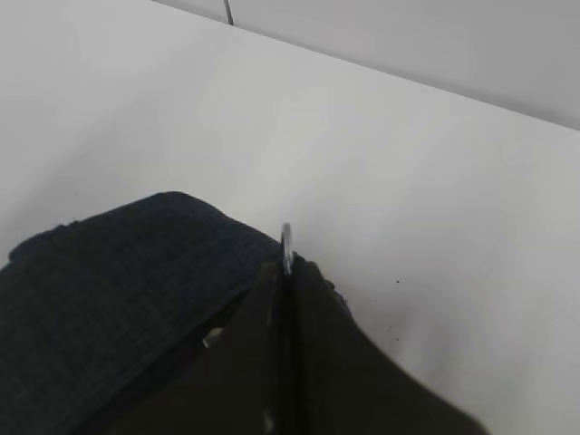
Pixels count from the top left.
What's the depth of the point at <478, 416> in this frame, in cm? 26.1 cm
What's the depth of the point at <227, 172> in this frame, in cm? 37.8 cm
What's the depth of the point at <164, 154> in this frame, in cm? 39.4 cm
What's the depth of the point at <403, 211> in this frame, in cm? 33.9 cm
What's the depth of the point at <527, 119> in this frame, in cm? 37.2 cm
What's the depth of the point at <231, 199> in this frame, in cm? 36.3 cm
